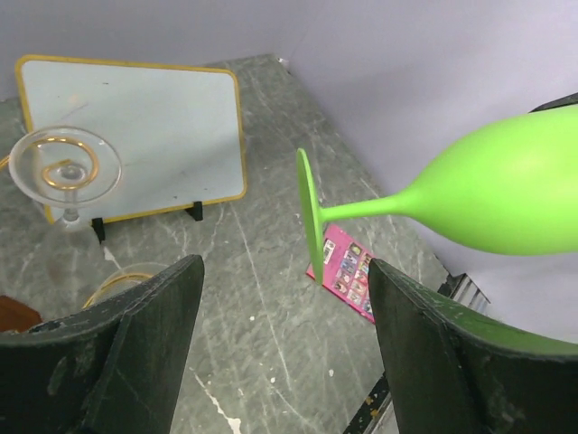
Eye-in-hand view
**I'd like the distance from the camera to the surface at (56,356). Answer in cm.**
6 cm, roughly.

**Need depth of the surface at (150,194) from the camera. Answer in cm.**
Somewhere near 52 cm.

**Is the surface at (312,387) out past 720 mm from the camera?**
nope

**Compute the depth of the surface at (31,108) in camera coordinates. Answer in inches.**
Estimated at 16 in.

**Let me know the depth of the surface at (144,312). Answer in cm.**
Roughly 9 cm.

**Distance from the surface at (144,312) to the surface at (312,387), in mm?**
Approximately 514 mm.

